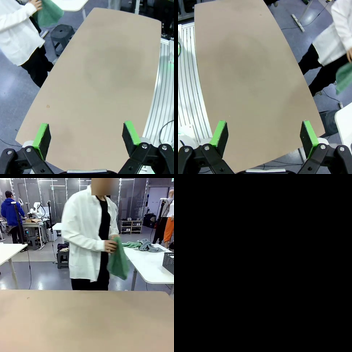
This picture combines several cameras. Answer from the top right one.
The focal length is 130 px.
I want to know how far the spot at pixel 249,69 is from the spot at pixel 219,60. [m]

~0.180 m

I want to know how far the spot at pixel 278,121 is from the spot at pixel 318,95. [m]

~1.450 m

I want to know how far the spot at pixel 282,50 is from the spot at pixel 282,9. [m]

~2.181 m

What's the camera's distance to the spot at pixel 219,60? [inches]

27.1 in or so.

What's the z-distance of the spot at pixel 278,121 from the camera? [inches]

It's 25.9 in away.

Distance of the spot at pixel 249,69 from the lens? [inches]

Roughly 28.3 in.

